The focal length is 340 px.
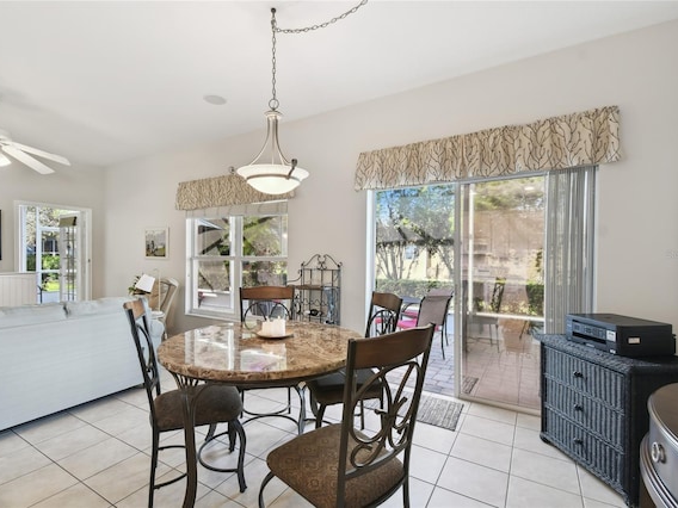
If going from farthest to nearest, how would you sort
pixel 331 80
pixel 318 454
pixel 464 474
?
pixel 331 80
pixel 464 474
pixel 318 454

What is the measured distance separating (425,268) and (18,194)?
605 centimetres

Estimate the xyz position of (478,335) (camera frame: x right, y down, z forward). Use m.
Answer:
(1.25, 0.74, 3.11)

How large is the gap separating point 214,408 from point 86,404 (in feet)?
6.30

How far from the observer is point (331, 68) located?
292cm

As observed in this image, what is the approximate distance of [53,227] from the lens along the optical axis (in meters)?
5.59

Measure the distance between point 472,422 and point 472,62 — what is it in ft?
9.57

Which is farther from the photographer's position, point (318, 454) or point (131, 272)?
point (131, 272)

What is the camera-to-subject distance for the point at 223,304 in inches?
186

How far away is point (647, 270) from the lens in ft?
7.88

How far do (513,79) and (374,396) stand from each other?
8.90 feet

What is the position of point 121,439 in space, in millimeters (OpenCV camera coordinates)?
(-1532, 1304, 2316)

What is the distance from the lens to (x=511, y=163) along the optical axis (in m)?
2.74

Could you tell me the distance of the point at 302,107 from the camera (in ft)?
12.0

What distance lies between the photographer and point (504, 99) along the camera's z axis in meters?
2.86

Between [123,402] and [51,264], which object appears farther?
[51,264]

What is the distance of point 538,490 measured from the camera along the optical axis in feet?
6.29

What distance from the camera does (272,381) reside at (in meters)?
1.40

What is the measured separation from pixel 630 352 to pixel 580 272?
2.60ft

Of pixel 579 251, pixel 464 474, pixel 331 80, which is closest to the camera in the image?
pixel 464 474

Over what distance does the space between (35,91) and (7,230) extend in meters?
2.77

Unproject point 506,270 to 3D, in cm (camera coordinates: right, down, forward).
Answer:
(145, 14, 299)

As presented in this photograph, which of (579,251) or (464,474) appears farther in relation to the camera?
(579,251)
